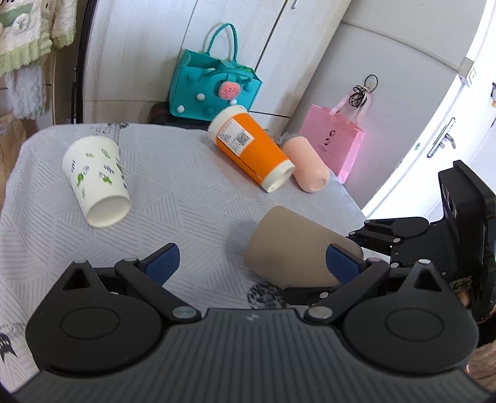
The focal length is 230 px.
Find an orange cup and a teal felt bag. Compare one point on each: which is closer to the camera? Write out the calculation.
Orange cup: at (235, 132), depth ≈ 34.2 cm
Teal felt bag: at (205, 84), depth ≈ 68.1 cm
Comparison: 34.2 < 68.1
Closer: orange cup
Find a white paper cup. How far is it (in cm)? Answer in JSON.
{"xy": [90, 164], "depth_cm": 18.7}
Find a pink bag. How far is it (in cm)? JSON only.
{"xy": [336, 137], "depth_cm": 92.2}
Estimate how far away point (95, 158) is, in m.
0.193
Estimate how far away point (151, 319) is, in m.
0.053
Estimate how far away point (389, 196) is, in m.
0.880
